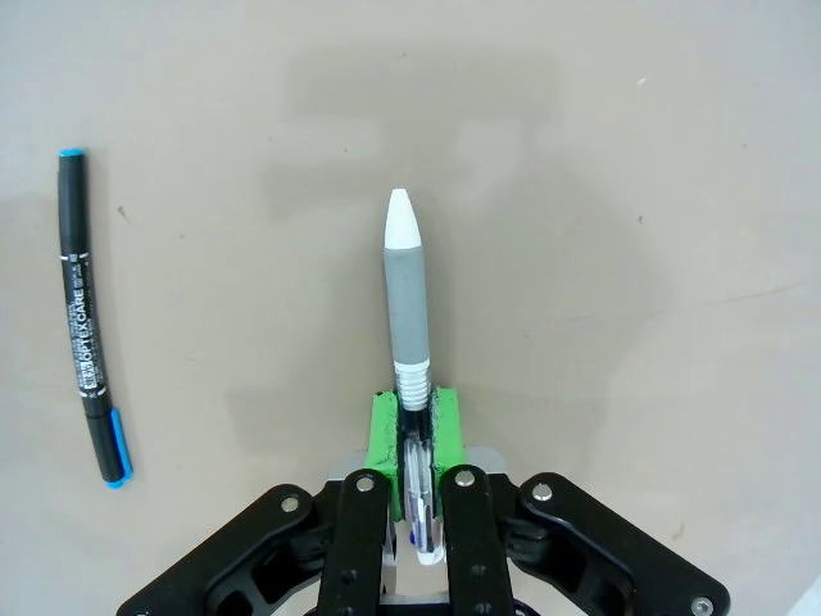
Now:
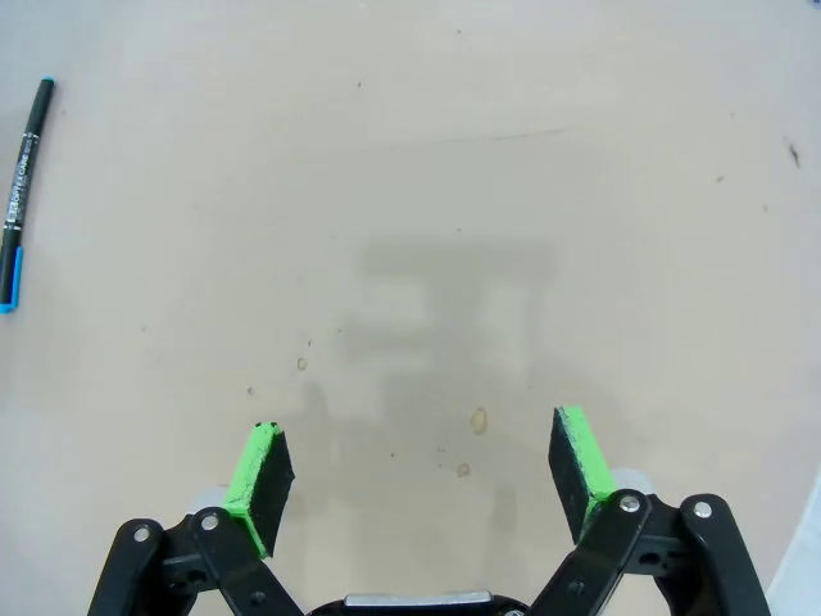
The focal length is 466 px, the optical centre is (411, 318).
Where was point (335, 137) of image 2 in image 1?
[603, 298]
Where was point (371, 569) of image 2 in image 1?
out of view
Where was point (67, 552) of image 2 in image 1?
out of view
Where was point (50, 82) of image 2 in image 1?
[79, 160]
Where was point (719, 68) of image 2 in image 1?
out of view
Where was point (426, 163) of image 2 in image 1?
[691, 329]
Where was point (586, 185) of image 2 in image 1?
[804, 336]
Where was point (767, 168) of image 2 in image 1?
out of view
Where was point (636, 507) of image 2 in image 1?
on the gripper
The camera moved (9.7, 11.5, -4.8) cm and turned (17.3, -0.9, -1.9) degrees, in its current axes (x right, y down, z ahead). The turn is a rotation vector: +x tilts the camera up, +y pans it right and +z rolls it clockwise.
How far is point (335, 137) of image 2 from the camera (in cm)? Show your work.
Same point in image 1: (603, 298)
Lens distortion: too large to triangulate
Depth: about 18.6 cm
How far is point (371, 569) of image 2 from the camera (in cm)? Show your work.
Same point in image 1: out of view, so can't triangulate
Depth: about 19.3 cm
